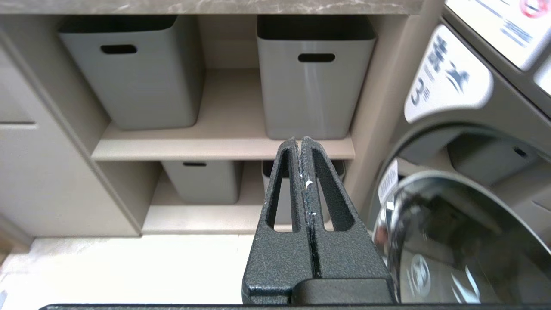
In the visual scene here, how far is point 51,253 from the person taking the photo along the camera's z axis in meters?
1.033

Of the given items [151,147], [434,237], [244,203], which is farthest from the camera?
[244,203]

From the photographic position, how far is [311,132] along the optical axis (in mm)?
775

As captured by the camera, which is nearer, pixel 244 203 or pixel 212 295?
pixel 212 295

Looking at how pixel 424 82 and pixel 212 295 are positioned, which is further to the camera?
pixel 212 295

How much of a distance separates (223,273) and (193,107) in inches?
22.79

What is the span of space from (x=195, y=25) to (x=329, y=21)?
410 millimetres

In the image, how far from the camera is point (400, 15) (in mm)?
484

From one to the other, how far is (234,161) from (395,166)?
1.902 feet

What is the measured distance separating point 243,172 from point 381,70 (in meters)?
0.786

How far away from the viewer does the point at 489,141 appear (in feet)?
0.992

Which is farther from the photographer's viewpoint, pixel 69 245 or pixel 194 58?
pixel 69 245

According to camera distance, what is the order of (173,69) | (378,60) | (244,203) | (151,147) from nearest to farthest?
(378,60)
(173,69)
(151,147)
(244,203)

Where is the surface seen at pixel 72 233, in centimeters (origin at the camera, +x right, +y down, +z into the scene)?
(-74.9, 29.2, 103.9)

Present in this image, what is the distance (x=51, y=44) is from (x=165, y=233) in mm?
708

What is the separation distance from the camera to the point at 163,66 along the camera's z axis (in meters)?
0.671

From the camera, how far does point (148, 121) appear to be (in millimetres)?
802

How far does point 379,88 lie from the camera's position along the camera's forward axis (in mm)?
590

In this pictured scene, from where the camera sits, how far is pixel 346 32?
69.3cm

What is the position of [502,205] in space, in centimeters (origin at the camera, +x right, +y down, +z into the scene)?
(23.6, 5.3, 29.1)

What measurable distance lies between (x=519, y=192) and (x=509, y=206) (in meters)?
0.020

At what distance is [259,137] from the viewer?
816 mm

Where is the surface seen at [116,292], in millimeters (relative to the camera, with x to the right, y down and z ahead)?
(-531, 465, 939)
